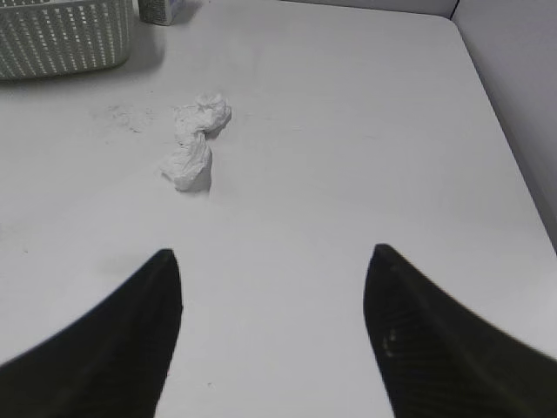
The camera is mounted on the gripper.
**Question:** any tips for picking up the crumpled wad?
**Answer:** Pinch it gently near its narrow middle and lift slowly, since it looks thin and soft.

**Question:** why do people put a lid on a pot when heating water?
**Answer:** The lid keeps heat and steam in, so the water boils faster.

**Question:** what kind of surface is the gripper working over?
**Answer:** A plain, pale, smooth flat surface, like a tabletop.

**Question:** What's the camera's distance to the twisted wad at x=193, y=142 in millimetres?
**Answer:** 423 millimetres

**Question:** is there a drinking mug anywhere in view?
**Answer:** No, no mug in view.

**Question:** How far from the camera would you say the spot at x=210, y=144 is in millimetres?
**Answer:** 446 millimetres

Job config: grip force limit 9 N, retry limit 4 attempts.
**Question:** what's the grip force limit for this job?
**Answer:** 9 N

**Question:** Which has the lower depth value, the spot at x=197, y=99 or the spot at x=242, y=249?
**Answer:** the spot at x=242, y=249

